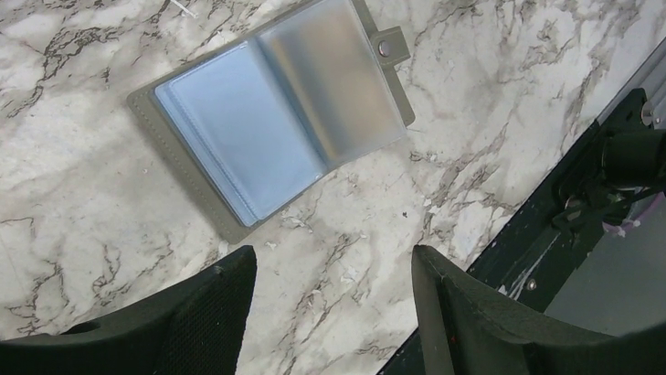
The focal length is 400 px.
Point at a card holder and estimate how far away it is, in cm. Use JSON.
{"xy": [285, 103], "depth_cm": 24.8}
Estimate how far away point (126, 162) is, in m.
0.22
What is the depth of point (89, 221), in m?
0.21
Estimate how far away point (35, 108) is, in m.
0.20
